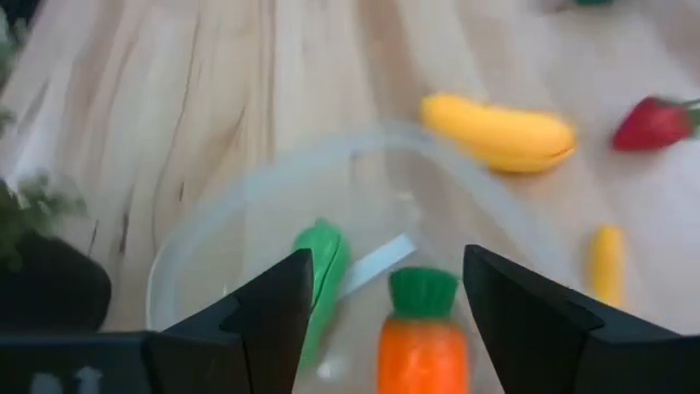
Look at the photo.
If this photo is mirrored horizontally, which side of the strawberry at [662, 120] will the orange toy carrot be on, right or left?
Answer:
right
Sweeping left in the camera image, does the gripper travel away from or toward the strawberry at [662, 120]?
Answer:
away from
